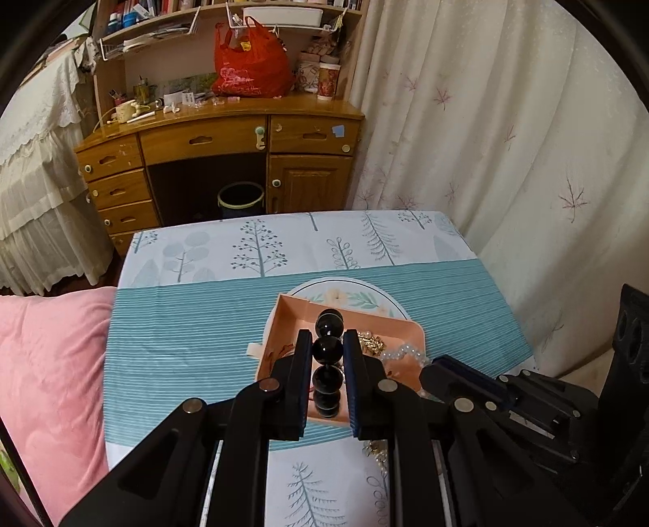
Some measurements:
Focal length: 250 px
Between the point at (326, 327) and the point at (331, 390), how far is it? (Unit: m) I get 0.033 m.
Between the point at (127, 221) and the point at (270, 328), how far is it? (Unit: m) I get 1.088 m.
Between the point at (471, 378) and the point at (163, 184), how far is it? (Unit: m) I get 1.206 m.
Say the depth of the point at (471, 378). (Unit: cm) About 11.3 cm.
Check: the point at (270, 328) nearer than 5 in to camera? No
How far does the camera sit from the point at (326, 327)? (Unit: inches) Depth: 5.0 in.
